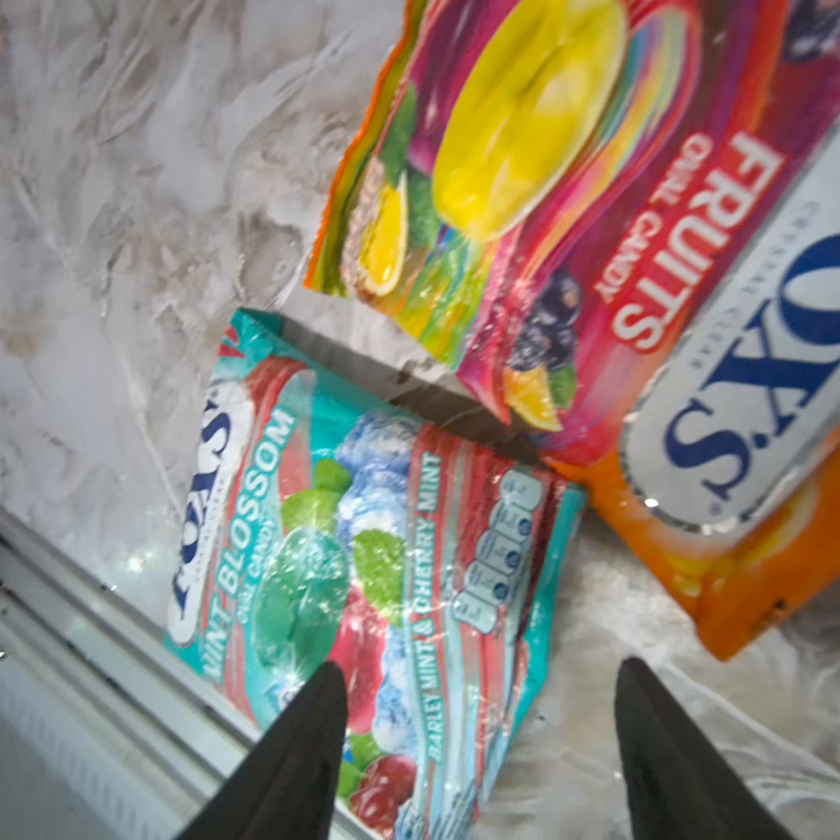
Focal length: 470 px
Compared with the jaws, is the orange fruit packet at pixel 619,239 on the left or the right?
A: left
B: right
B
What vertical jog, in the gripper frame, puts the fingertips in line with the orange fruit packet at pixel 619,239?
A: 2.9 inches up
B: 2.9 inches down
A
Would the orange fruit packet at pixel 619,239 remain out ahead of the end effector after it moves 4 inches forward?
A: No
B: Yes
A
